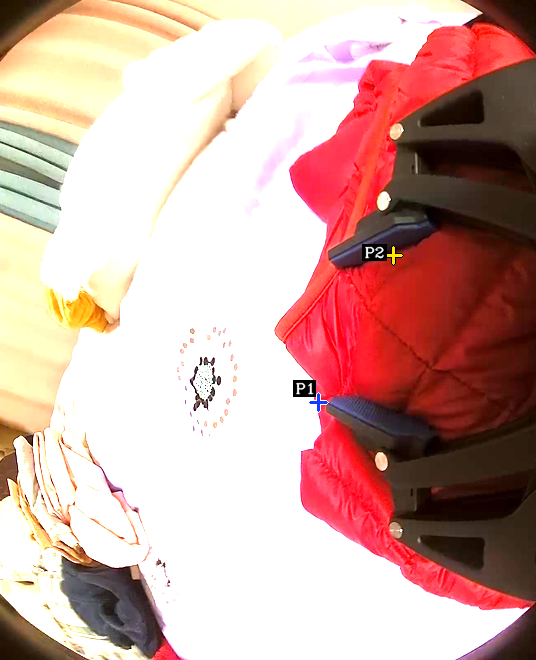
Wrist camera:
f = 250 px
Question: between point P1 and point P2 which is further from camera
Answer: point P1

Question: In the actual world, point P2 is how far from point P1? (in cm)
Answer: 7.8 cm

